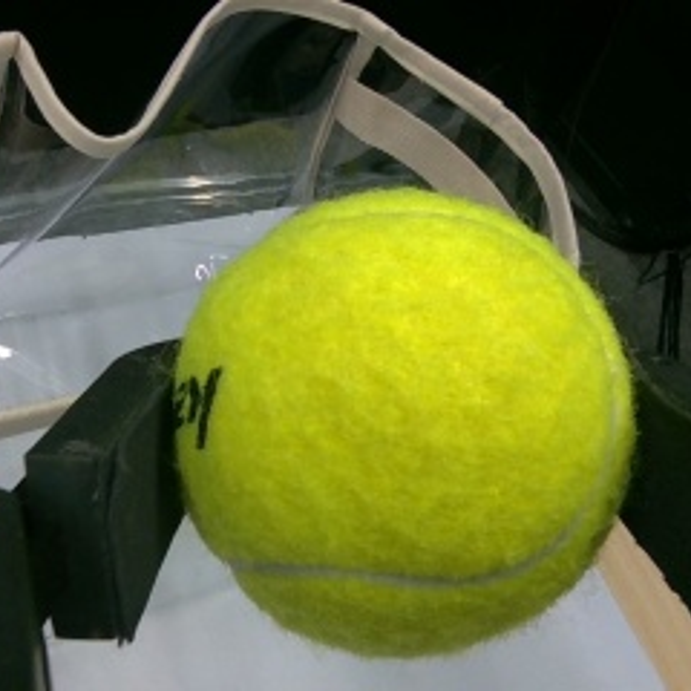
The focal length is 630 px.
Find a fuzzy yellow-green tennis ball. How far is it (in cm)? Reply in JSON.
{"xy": [404, 436], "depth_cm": 7.0}
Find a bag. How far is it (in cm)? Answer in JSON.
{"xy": [107, 237], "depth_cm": 44.8}
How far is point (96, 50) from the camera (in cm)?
102.9
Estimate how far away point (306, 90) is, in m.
0.329
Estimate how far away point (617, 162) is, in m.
1.538
